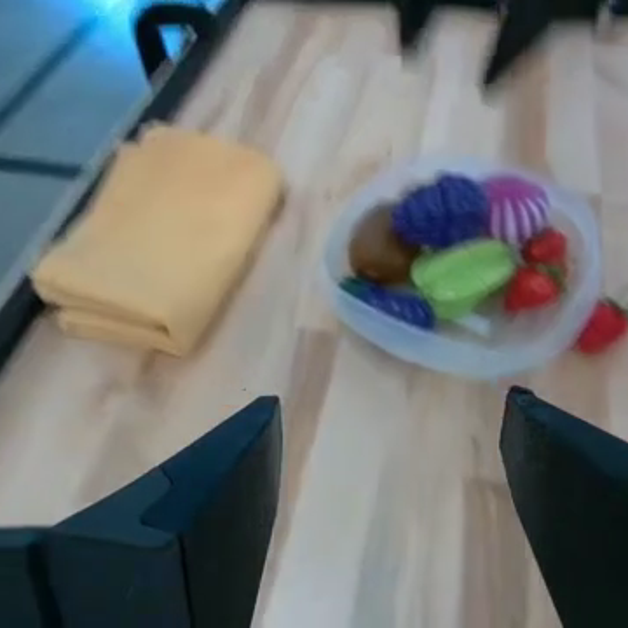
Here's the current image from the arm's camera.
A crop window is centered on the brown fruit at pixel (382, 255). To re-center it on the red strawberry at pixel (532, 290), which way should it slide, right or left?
right
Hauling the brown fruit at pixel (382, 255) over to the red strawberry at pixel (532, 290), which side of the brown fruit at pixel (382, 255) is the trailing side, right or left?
left
